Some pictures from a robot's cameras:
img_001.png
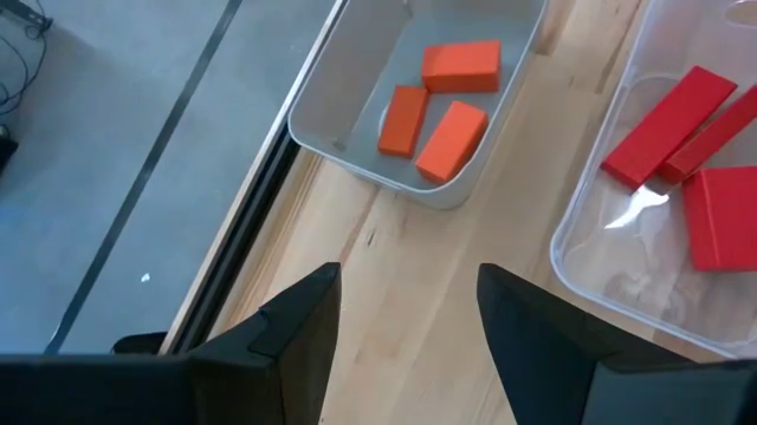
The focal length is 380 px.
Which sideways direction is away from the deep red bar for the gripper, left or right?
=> left
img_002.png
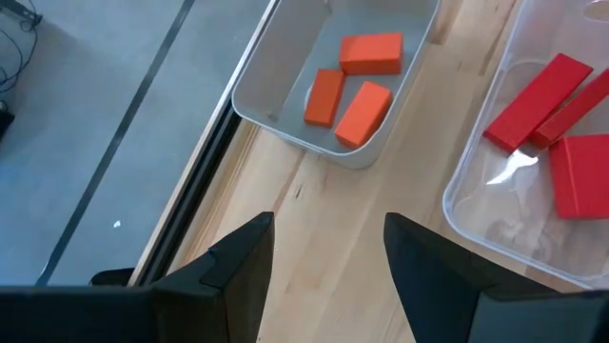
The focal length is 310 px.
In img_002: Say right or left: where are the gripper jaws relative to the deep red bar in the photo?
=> left
